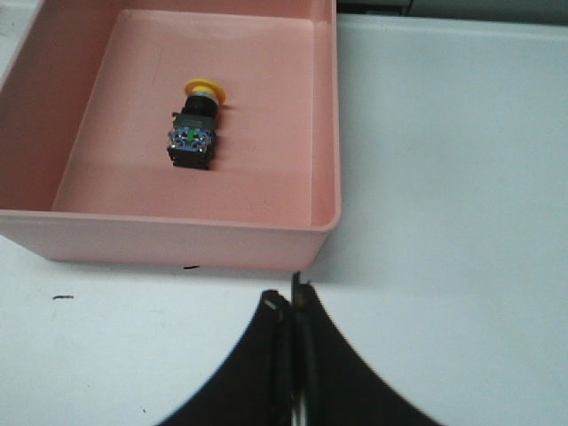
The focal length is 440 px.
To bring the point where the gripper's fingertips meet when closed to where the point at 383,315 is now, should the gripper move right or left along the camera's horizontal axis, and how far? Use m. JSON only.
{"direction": "right", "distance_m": 0.076}

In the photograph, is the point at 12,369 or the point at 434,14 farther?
the point at 434,14

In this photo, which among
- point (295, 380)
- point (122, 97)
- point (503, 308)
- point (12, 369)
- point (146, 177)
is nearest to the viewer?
point (295, 380)

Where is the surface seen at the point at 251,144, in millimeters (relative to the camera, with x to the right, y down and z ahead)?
(-28, -55, 408)

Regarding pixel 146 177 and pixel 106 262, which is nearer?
pixel 106 262

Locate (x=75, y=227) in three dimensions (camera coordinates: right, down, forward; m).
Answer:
(-0.127, 0.016, 0.273)

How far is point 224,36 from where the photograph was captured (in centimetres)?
47.6

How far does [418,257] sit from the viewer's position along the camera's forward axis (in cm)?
36.3

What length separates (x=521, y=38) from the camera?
19.59 inches

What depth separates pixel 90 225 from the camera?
0.881 ft

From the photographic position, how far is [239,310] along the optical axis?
0.337 metres

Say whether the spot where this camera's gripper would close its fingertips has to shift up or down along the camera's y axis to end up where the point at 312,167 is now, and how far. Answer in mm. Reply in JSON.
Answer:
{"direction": "up", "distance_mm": 64}

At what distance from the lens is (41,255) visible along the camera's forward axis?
33.6 cm

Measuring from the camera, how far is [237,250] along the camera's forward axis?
302 mm

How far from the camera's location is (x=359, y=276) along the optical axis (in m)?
0.353

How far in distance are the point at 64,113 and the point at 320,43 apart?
24.7cm

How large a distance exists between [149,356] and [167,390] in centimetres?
2.7

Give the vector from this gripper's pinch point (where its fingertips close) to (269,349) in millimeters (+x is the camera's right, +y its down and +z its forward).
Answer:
(-5, -4, -34)

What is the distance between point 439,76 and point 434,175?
0.415 ft

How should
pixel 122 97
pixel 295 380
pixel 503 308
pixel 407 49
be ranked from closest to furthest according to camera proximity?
pixel 295 380, pixel 503 308, pixel 122 97, pixel 407 49

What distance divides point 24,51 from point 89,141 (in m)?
0.095

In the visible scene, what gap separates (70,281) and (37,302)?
26 mm

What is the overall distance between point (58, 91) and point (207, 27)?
18.2 centimetres

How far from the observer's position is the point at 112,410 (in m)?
0.301

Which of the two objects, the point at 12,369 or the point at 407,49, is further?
the point at 407,49

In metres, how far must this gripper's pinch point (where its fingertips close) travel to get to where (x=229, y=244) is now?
0.178

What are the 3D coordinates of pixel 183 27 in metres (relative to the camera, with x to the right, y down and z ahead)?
(-0.107, -0.192, 0.480)
